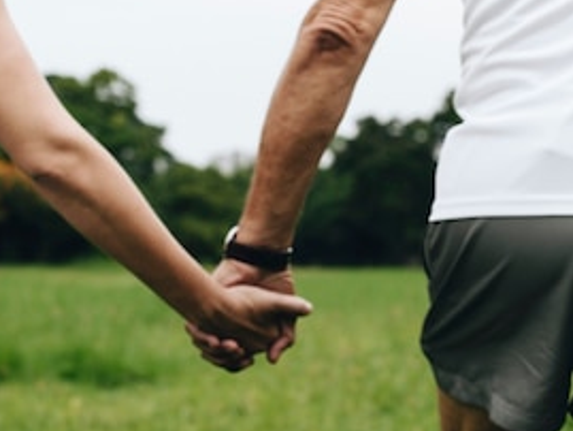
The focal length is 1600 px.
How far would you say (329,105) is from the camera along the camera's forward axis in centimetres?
280

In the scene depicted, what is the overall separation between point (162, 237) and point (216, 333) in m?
0.66

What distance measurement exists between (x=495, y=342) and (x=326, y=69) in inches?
22.4

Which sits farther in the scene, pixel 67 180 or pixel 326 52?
pixel 326 52

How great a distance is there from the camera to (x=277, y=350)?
3.29 metres

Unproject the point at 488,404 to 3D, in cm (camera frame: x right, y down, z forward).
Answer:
(33, 31, 258)

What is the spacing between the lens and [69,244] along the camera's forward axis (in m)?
69.1

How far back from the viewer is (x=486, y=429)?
8.68 feet

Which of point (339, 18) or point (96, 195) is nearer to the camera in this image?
point (96, 195)

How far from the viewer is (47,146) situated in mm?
2249

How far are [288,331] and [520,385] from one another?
81 centimetres

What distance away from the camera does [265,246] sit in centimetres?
305

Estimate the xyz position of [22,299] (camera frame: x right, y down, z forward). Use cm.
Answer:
(-327, 104, 1977)

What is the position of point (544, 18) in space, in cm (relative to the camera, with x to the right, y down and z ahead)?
(40, -31, 249)

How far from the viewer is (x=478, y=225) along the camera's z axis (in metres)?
2.51

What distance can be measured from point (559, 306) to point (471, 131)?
0.31 meters

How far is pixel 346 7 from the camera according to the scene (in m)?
2.75

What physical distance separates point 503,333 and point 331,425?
19.9 feet

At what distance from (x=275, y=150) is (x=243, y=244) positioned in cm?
30

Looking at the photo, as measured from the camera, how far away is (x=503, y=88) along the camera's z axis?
8.25 feet
